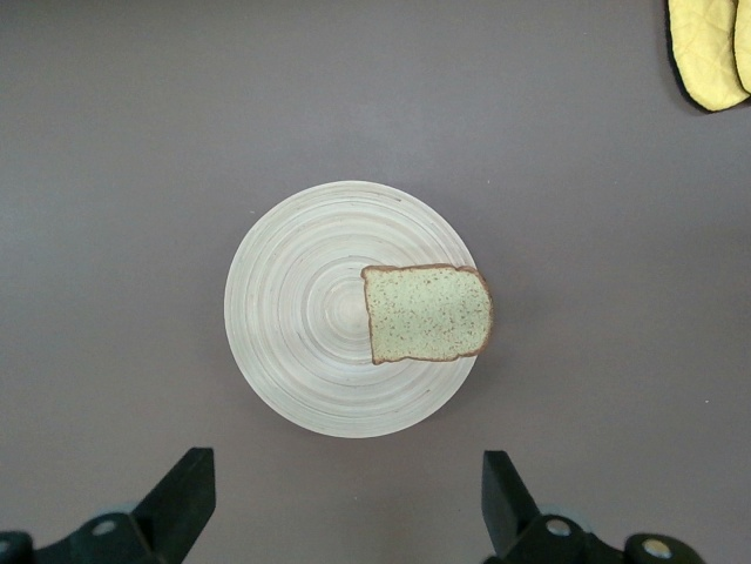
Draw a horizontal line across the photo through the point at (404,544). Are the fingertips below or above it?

Above

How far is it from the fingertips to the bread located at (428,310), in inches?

13.8 in

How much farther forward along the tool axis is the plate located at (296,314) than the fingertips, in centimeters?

38.3 cm

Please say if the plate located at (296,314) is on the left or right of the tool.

Left

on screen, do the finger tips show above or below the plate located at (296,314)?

Below

